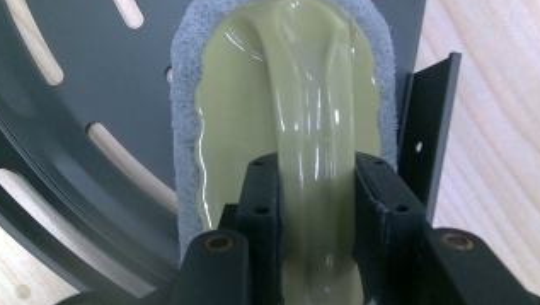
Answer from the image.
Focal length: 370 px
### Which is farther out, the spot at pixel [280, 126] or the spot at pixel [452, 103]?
The spot at pixel [452, 103].

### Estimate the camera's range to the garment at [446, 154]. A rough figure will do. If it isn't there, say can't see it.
can't see it

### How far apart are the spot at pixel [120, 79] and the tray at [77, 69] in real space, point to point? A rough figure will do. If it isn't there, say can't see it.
Approx. 2 centimetres.

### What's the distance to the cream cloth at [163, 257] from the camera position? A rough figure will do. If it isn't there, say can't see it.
can't see it

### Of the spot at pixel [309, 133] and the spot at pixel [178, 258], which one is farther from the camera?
The spot at pixel [178, 258].

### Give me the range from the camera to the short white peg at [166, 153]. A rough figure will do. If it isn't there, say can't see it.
can't see it

